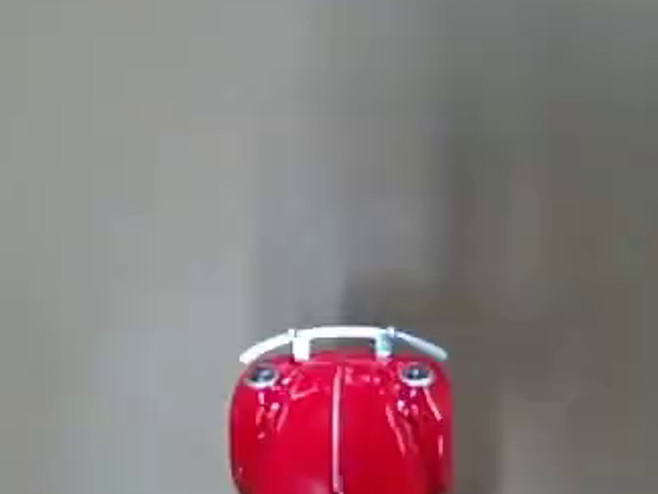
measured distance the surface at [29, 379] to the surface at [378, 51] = 0.147 m
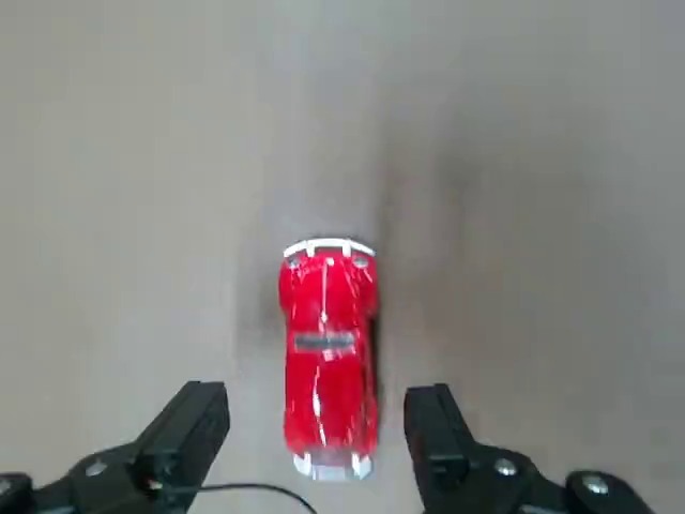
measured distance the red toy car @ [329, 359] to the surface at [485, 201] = 0.104 m
